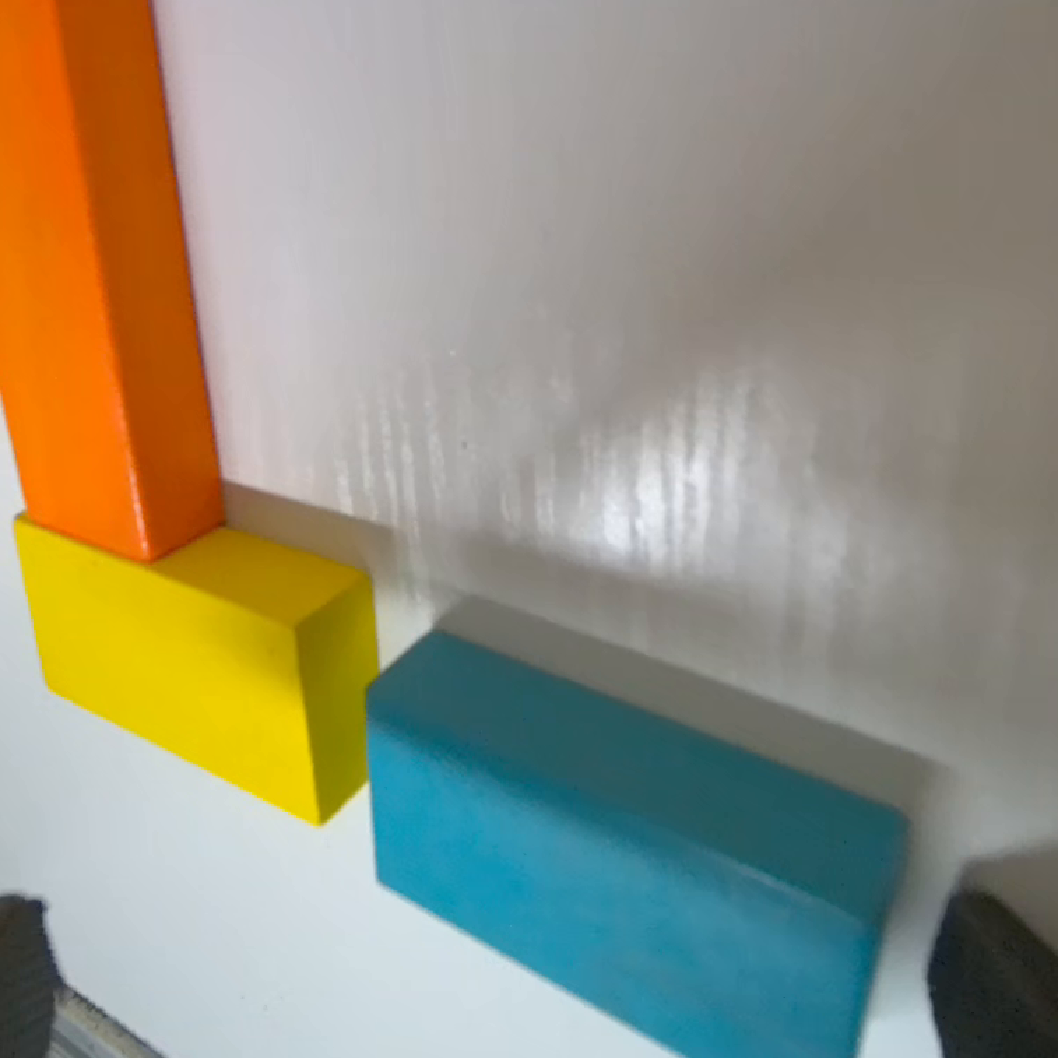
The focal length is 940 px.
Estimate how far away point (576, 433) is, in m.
0.102
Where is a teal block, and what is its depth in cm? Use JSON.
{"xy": [622, 867], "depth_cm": 9.6}
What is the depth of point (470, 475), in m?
0.112
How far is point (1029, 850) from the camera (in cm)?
9.0
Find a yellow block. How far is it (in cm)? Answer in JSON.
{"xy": [199, 664], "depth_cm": 12.8}
